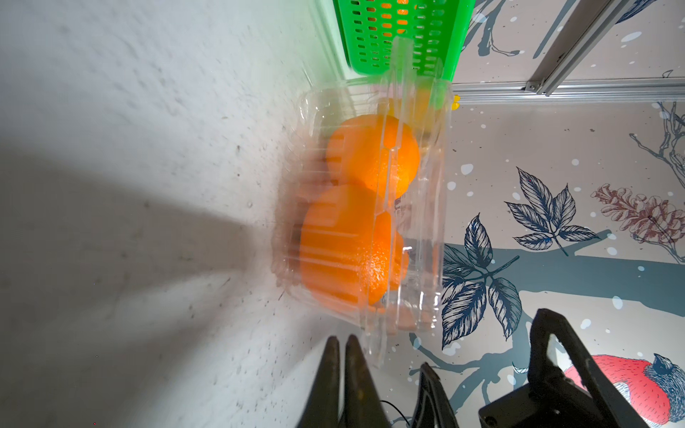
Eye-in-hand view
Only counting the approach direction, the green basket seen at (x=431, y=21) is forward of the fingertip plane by 13.9 centimetres.
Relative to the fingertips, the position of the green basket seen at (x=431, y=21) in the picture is higher.
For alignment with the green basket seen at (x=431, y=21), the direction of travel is right.
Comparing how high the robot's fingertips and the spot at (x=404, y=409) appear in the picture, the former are higher.
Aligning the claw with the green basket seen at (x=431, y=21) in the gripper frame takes 6.2 centimetres right and 12.1 centimetres up.
